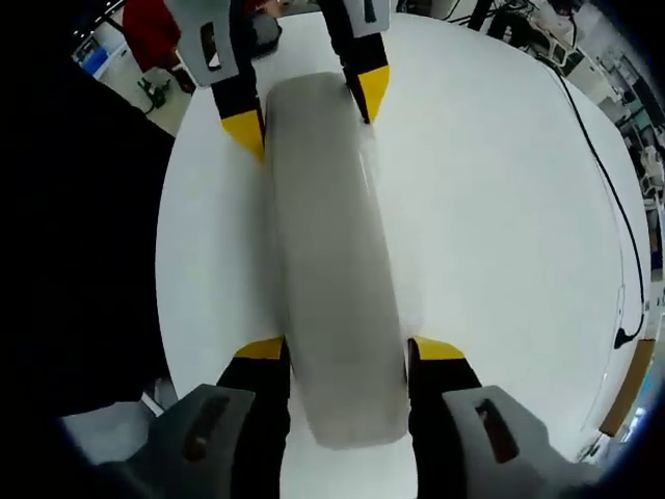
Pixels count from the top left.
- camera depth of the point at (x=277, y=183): 10 centimeters.
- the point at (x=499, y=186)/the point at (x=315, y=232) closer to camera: The point at (x=315, y=232).
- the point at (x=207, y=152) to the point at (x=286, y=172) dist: 10 centimeters.
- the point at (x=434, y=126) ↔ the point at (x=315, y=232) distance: 13 centimeters.
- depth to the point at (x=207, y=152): 14 centimeters.
